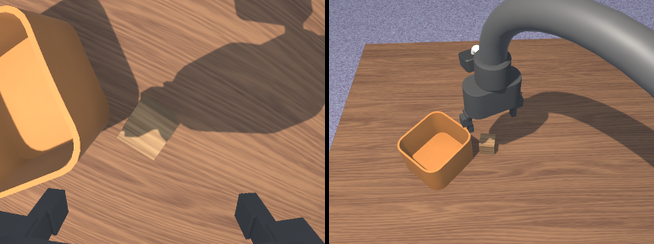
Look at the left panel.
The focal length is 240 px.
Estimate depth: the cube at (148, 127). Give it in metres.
0.16 m.
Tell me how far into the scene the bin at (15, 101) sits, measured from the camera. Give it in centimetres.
19 cm.
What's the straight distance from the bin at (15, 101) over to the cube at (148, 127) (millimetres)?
127 mm.
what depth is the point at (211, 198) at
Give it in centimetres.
21 cm.
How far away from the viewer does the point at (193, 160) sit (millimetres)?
201 mm.
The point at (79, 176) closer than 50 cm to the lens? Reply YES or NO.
YES.
